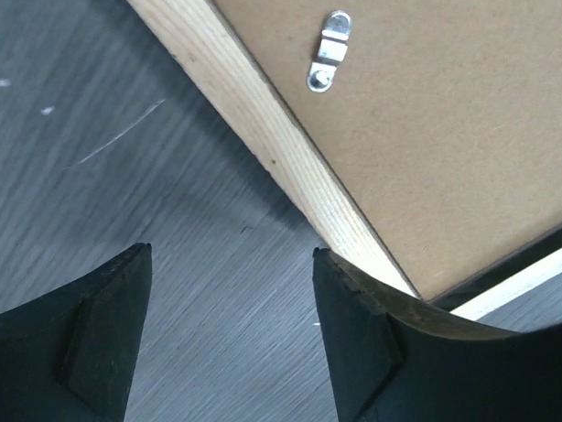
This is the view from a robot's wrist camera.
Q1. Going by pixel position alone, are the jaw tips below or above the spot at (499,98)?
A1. Below.

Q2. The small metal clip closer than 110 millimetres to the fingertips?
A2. Yes.

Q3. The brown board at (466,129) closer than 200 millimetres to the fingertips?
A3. Yes.

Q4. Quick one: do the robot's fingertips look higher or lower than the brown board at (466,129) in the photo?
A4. Lower.

